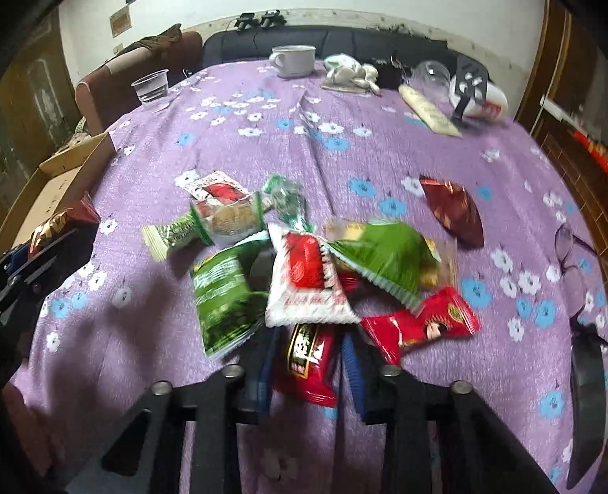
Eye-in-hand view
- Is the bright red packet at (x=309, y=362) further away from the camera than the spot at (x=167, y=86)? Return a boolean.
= False
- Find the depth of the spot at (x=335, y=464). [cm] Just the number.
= 8.0
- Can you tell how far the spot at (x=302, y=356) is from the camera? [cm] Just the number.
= 9.8
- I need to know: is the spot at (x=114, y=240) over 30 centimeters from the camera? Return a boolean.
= False
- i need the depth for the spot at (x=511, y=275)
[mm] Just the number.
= 139
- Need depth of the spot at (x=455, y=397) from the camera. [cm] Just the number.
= 5.3
